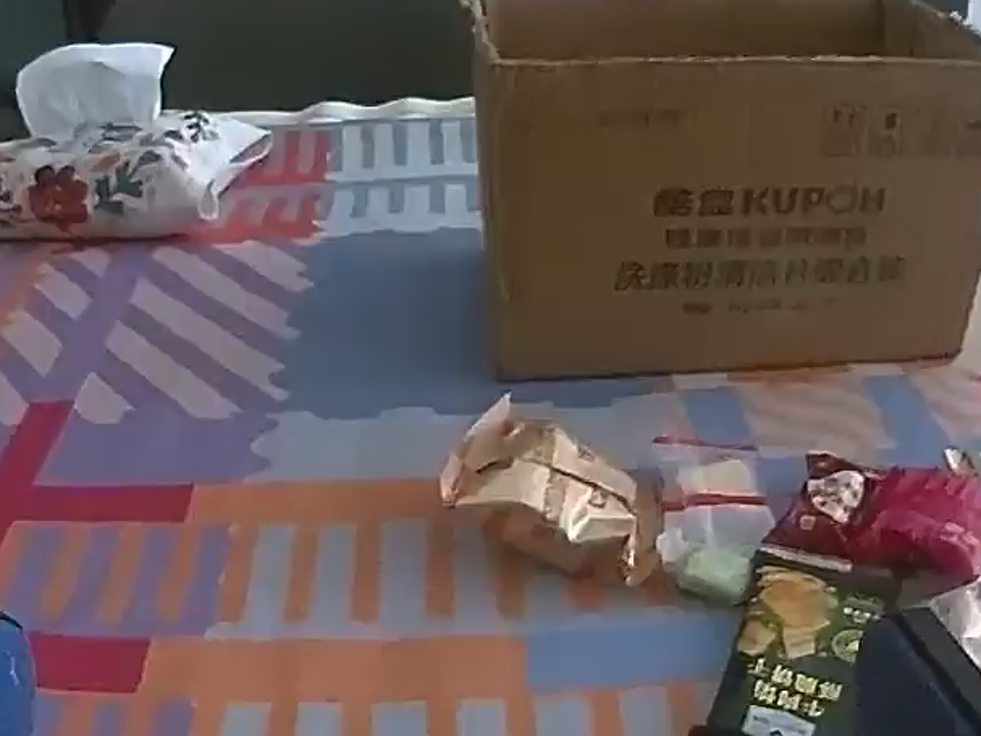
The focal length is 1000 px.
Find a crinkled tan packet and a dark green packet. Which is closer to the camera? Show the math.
Crinkled tan packet: at (556, 502), depth ~ 32.3 cm
Dark green packet: at (784, 675), depth ~ 27.2 cm
Comparison: 27.2 < 32.3
Closer: dark green packet
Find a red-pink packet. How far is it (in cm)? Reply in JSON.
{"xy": [917, 518], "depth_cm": 30.7}
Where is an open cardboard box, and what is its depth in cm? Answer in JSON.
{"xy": [737, 190], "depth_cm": 38.9}
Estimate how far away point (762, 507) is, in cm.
34.7
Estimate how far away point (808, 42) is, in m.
0.493
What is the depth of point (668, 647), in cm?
30.3
